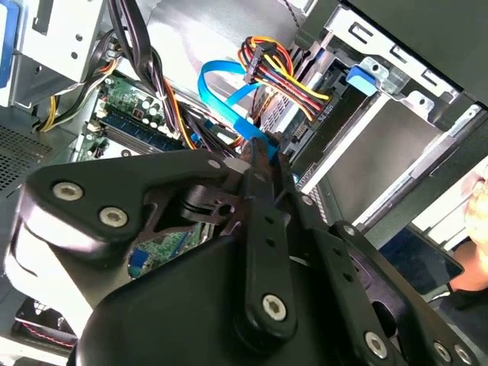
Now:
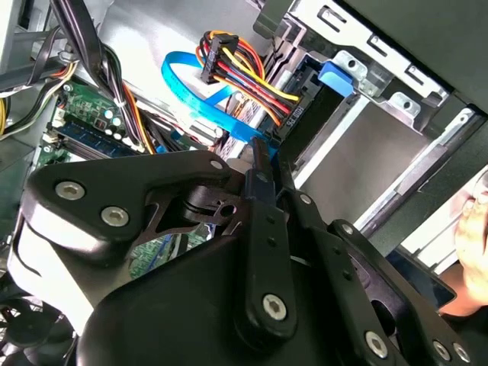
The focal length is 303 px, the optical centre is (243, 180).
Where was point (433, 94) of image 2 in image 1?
[445, 94]
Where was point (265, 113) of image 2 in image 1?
[299, 110]
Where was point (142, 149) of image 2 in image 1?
[177, 137]
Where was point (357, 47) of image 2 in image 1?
[381, 56]
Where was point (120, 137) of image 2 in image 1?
[156, 126]
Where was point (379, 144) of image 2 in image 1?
[395, 132]
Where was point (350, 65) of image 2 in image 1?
[374, 68]
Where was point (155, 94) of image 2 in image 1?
[186, 85]
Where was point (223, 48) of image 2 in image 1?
[265, 55]
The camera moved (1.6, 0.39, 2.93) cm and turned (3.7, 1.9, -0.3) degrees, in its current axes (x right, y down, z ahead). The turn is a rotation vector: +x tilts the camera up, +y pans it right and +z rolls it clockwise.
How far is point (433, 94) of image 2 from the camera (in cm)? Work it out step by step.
Same point in image 1: (445, 94)
Lens distortion: small
Corrected for the turn = (445, 94) rotated by (-3.7, -1.9, 0.3) degrees = (428, 117)
Parallax in y = 117 - 94 = 23 px
Pixels from centre = 117 - 180 = -63 px
Depth = (focal length * move down - pixels from centre * move ahead) / parallax = (303 * 0.39 - (-63) * 2.93) / 23 = (118.17 - (-184.59)) / 23 = 302.76 / 23 = 13.2 cm
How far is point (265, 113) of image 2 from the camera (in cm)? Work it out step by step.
Same point in image 1: (299, 110)
Lens distortion: small
Corrected for the turn = (299, 110) rotated by (-3.7, -1.9, 0.3) degrees = (288, 131)
Parallax in x = 288 - 265 = 23 px
Pixels from centre = 288 - 243 = 45 px
Depth = (focal length * move right - pixels from centre * move ahead) / parallax = (303 * 1.6 - 45 * 2.93) / 23 = (484.8 - 131.85) / 23 = 352.95 / 23 = 15.3 cm
